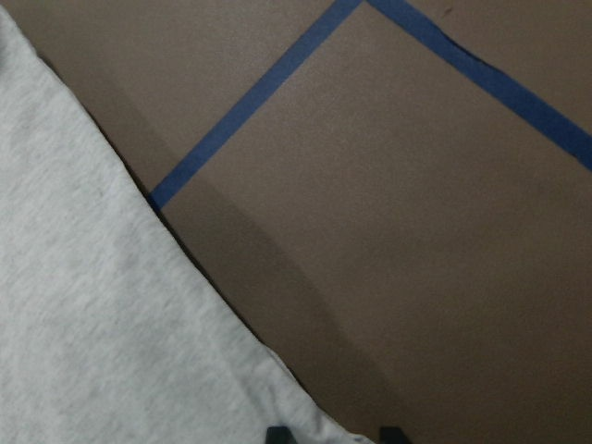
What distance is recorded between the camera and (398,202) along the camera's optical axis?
168mm

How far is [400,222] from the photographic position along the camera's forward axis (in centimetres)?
16.6

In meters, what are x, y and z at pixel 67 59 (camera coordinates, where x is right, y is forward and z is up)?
(-0.124, 0.232, 0.087)

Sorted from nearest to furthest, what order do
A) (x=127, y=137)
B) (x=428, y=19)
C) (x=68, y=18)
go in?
(x=428, y=19), (x=127, y=137), (x=68, y=18)

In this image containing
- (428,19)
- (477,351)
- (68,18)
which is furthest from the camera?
(68,18)

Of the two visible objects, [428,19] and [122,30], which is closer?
[428,19]

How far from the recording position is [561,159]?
155 millimetres

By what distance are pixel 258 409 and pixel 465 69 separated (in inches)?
6.11

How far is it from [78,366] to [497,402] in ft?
0.55

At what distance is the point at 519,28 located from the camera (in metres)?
0.17

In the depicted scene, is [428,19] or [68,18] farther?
[68,18]

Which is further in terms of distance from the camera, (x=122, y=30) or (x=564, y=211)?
(x=122, y=30)

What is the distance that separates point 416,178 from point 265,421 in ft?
0.36

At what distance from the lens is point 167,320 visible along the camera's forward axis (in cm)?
17.9

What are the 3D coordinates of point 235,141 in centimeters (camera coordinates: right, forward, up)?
(-2.8, 19.4, 3.6)

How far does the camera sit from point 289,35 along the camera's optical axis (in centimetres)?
19.7

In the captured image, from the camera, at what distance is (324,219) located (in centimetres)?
17.5

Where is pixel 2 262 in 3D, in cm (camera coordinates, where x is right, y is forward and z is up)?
(-14.3, 20.7, -2.0)

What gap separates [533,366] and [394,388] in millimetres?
47

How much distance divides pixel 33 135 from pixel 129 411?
0.475 ft

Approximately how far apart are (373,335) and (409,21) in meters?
0.13

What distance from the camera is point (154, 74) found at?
214 mm

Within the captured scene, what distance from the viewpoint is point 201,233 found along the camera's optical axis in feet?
0.62
